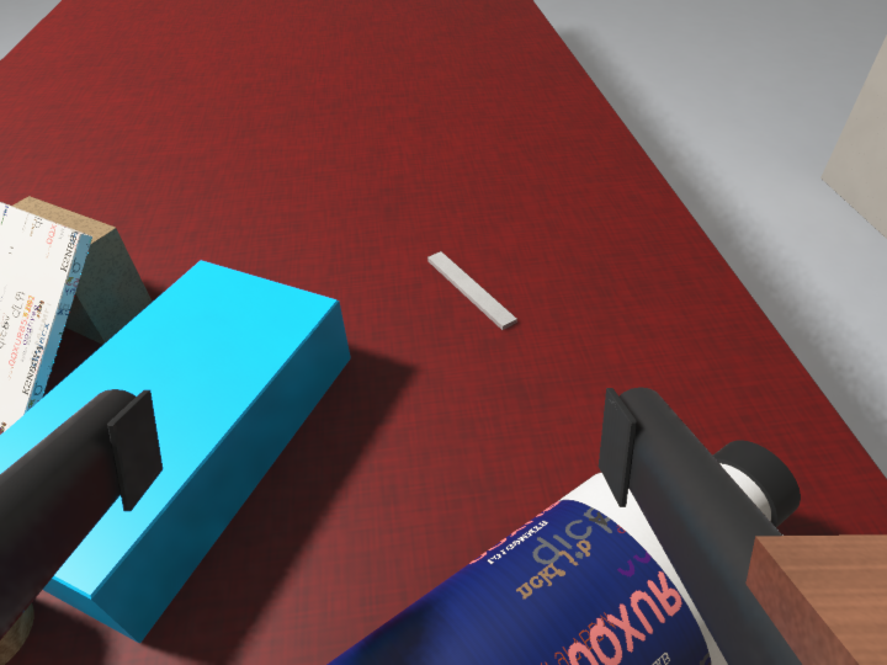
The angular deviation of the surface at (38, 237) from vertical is 47 deg.
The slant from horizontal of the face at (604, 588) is 6 deg.
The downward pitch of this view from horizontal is 45 deg.
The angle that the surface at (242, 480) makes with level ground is 90 deg.
